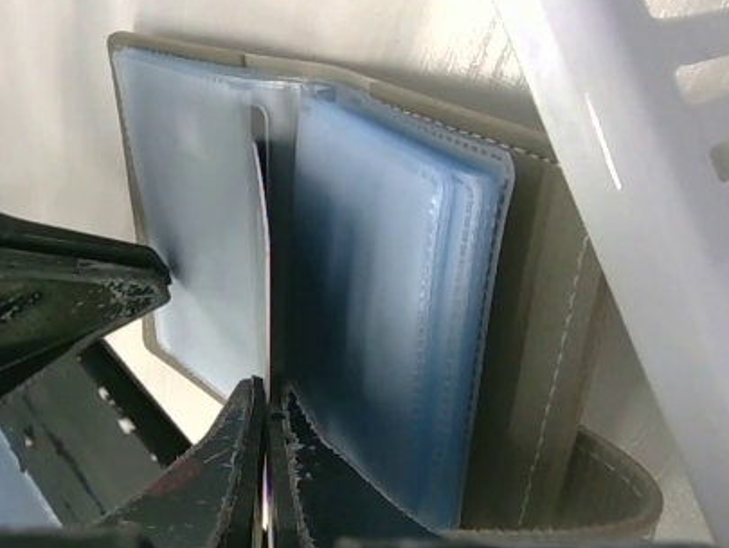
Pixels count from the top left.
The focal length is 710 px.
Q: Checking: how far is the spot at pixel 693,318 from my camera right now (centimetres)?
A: 7.3 centimetres
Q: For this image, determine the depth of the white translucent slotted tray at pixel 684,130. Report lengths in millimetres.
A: 77 millimetres
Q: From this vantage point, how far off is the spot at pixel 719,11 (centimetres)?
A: 8.9 centimetres
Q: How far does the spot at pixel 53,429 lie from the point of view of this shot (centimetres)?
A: 32.2 centimetres
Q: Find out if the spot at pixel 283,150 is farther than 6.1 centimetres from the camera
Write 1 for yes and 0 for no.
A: 1
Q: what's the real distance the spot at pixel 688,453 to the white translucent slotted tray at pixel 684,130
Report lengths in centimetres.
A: 3.3 centimetres
